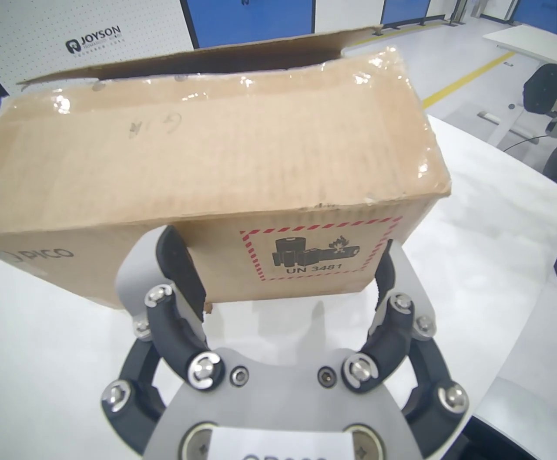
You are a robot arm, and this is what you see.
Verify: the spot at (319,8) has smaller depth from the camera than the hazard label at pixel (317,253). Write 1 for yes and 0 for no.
0
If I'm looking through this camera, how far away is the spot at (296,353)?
21.2 cm
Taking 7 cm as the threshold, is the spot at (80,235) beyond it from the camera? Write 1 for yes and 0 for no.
1
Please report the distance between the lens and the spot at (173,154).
10.9 cm
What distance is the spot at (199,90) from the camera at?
12.5 cm
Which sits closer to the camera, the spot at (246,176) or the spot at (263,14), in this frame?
The spot at (246,176)
